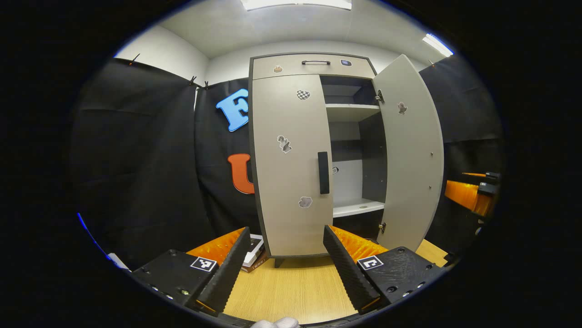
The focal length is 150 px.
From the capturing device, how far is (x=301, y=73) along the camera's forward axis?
0.710ft

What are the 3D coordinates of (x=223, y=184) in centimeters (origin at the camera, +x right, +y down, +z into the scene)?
(-22.9, 7.3, 45.6)

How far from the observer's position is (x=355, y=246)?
0.289 feet

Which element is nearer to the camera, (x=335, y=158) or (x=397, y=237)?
(x=397, y=237)

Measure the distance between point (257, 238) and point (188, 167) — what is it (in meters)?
0.330

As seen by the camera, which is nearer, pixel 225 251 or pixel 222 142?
pixel 225 251

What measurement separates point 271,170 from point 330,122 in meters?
0.233

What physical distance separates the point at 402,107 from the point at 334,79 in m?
0.148

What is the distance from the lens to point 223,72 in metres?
0.645

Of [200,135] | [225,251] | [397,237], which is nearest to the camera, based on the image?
[225,251]

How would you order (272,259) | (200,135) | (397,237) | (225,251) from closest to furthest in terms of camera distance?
(225,251) → (397,237) → (272,259) → (200,135)

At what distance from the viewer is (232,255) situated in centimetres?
7.9

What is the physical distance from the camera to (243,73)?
64.9cm

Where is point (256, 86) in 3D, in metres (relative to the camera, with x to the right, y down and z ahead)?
(-0.059, -0.158, 0.217)

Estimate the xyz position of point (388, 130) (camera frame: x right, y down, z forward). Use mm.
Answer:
(177, -73, 211)

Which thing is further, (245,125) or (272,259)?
(245,125)

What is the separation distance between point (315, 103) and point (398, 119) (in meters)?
0.143

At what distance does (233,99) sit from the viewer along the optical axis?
44.1 centimetres

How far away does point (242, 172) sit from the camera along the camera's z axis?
45.7 cm

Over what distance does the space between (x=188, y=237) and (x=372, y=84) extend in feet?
2.254

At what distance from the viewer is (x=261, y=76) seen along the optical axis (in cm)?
21.7

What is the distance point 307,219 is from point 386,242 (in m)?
0.184

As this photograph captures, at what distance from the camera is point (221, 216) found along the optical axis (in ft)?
1.519
